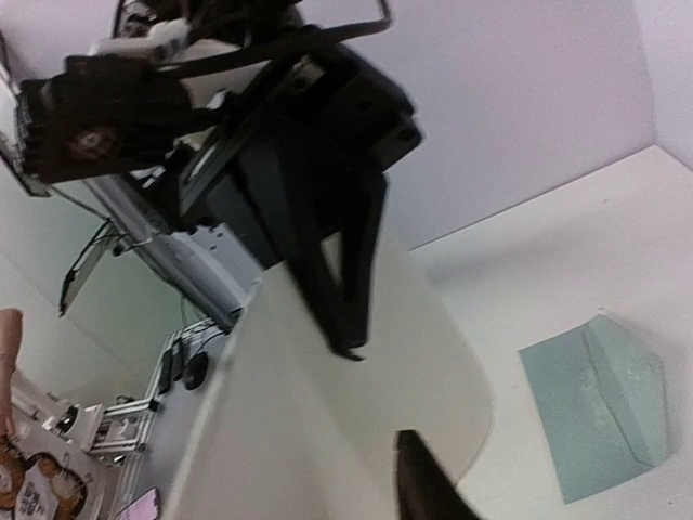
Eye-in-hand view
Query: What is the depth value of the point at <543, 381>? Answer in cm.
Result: 41.1cm.
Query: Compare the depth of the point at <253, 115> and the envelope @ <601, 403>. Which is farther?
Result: The envelope @ <601, 403>.
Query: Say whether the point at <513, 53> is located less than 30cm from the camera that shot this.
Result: Nope.
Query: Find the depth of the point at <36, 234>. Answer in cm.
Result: 119.7cm.
